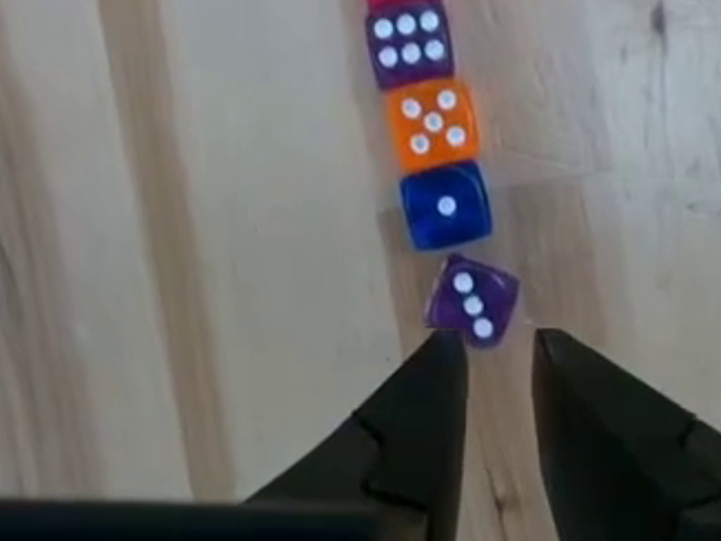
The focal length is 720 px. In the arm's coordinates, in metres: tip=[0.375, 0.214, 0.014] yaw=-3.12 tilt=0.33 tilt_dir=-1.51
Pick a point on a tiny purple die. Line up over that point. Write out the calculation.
Tiny purple die: pixel (478, 289)
Spot straight below the gripper: (497, 338)
Offset right in the picture ≈ -0.004 m
Offset up in the picture ≈ 0.009 m
Picture right, in the arm's axes = (cos(yaw), sin(yaw)) = (cos(-3.12), sin(-3.12)) = (-1.000, -0.022)
Picture up, in the arm's axes = (-sin(yaw), cos(yaw)) = (0.022, -1.000)
Move = offset right * picture right + offset up * picture up = -0.004 * (-1.000, -0.022) + 0.009 * (0.022, -1.000) = (0.004, -0.009) m
Target = tip + move = (0.375, 0.214) + (0.004, -0.009) = (0.379, 0.205) m
Length of the move = sqrt(0.004^2 + (-0.009)^2) = 0.010 m
Already lined up (within 0.02 m)? 0.010 < 0.02, so yes
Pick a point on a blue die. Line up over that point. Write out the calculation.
Blue die: pixel (442, 194)
Spot straight below the gripper: (497, 338)
Offset right in the picture ≈ -0.009 m
Offset up in the picture ≈ 0.024 m
Picture right, in the arm's axes = (cos(yaw), sin(yaw)) = (cos(-3.12), sin(-3.12)) = (-1.000, -0.022)
Picture up, in the arm's axes = (-sin(yaw), cos(yaw)) = (0.022, -1.000)
Move = offset right * picture right + offset up * picture up = -0.009 * (-1.000, -0.022) + 0.024 * (0.022, -1.000) = (0.010, -0.024) m
Target = tip + move = (0.375, 0.214) + (0.010, -0.024) = (0.385, 0.190) m
Length of the move = sqrt(0.010^2 + (-0.024)^2) = 0.026 m
Already lined up (within 0.02 m)? 0.026 >= 0.02, so no
